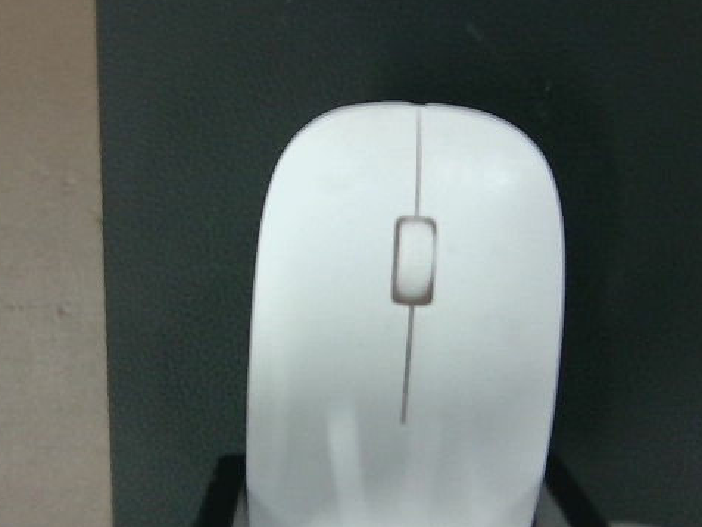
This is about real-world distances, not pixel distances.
the point at column 492, row 143 to the point at column 64, row 37 dist: 9.8 cm
the point at column 377, row 358 distance to camera: 13.1 cm
closer to camera (the point at column 114, row 249 vs the point at column 492, row 143): the point at column 492, row 143
camera-to-point at column 71, row 515 distance: 18.0 cm
farther from camera (the point at column 487, row 440 vs the point at column 171, row 471): the point at column 171, row 471
depth to the point at column 64, row 37: 15.1 cm
